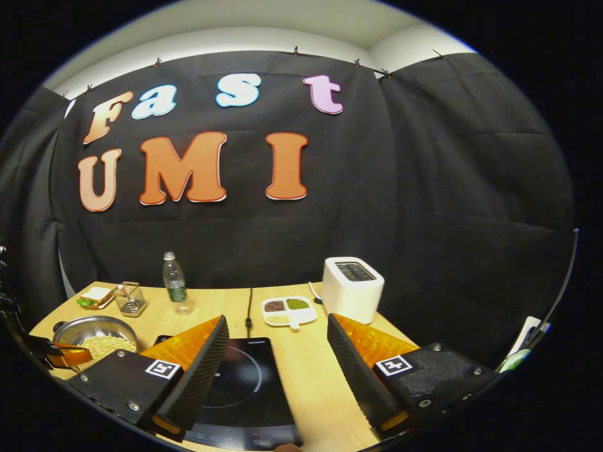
range offset the spot at (388, 260) behind the spot at (363, 319) (cm): 55
camera-to-spot at (412, 181) distance (cm): 94
foreground pick, the spot at (122, 259) vs the spot at (418, 143): spot at (122, 259)
straight-line distance the spot at (148, 103) to the spot at (412, 181) (cm): 138
depth at the spot at (148, 103) (cm): 56
